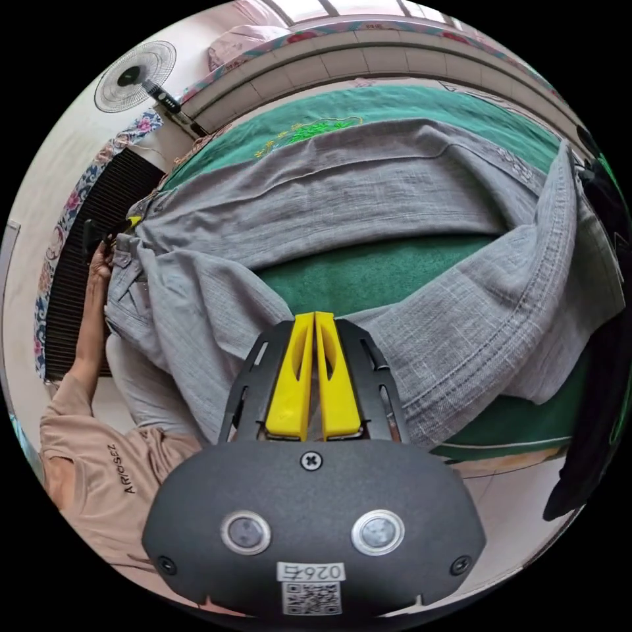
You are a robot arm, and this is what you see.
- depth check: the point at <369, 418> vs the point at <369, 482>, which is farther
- the point at <369, 418>
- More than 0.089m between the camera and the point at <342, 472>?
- no
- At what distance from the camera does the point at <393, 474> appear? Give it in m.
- 0.040m
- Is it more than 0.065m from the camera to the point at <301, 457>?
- no
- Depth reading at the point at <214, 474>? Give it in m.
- 0.039m
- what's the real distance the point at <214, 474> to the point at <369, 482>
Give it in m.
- 0.045m
